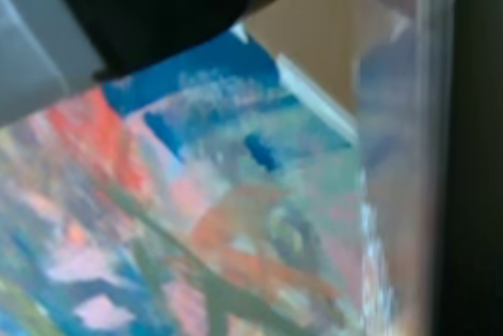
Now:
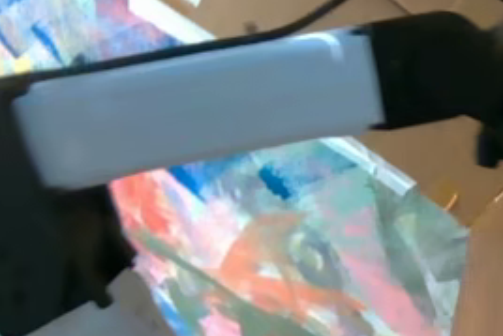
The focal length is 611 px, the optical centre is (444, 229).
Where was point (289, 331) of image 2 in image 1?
[256, 309]
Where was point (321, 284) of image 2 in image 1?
[297, 265]
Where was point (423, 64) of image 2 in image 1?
moved
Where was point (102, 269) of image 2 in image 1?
moved
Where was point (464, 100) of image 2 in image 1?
moved
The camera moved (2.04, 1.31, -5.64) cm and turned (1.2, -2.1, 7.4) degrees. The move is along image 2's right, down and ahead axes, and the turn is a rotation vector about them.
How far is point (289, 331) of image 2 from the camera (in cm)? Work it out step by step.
Same point in image 1: (256, 309)
Lens distortion: small
With the camera's turn undone = (256, 309) rotated by (-1.2, 2.1, -7.4) degrees = (292, 343)
Shift in y = 343 - 331 = 12 px
Pixels from centre = 343 - 229 = 114 px
Depth = (focal length * move down - pixels from centre * move ahead) / shift = (611 * 1.31 - 114 * (-5.64)) / 12 = (800.41 - (-642.96)) / 12 = 1443.37 / 12 = 120.3 cm
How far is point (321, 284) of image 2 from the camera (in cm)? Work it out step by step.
Same point in image 1: (297, 265)
Lens distortion: small
With the camera's turn undone = (297, 265) rotated by (-1.2, 2.1, -7.4) degrees = (327, 295)
Shift in y = 295 - 284 = 11 px
Pixels from centre = 295 - 229 = 66 px
Depth = (focal length * move down - pixels from centre * move ahead) / shift = (611 * 1.31 - 66 * (-5.64)) / 11 = (800.41 - (-372.24)) / 11 = 1172.65 / 11 = 106.6 cm
